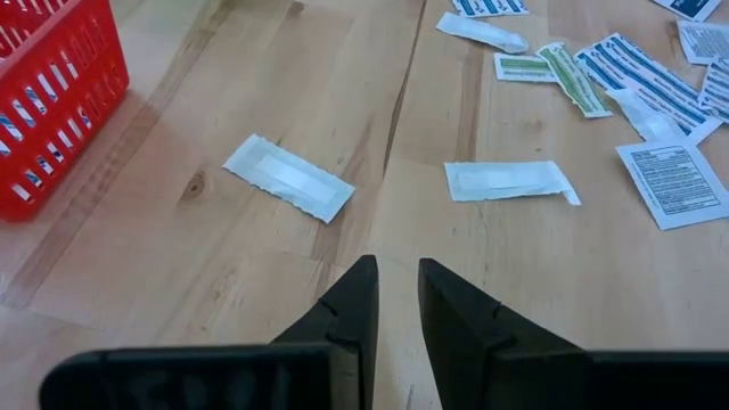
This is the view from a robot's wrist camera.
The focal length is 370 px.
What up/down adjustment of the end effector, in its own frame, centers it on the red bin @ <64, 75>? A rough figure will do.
up: 6 cm
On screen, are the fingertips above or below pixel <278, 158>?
below
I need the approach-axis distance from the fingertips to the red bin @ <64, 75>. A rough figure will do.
6 cm
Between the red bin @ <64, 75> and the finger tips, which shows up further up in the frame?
the red bin @ <64, 75>
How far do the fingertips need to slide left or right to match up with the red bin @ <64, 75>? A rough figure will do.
left: 13 cm
